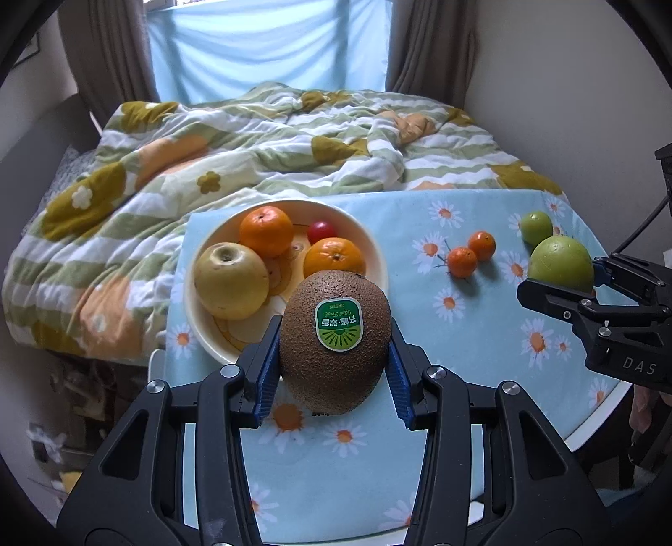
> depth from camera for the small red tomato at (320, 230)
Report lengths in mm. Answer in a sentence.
From the viewpoint of this photo, the small red tomato at (320, 230) is 275mm away.
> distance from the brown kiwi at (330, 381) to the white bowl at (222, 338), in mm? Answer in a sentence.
The Euclidean distance from the brown kiwi at (330, 381) to the white bowl at (222, 338) measures 172mm.
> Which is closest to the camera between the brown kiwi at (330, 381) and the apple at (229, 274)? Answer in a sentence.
Depth-wise, of the brown kiwi at (330, 381) and the apple at (229, 274), the nearer is the brown kiwi.
